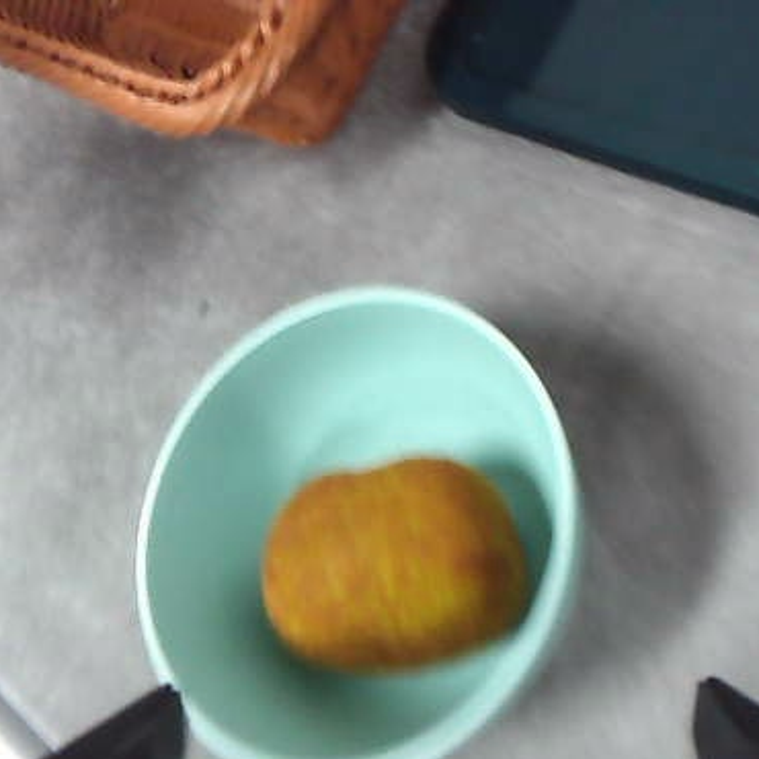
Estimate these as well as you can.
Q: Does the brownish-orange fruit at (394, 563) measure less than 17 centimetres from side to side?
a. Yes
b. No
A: a. Yes
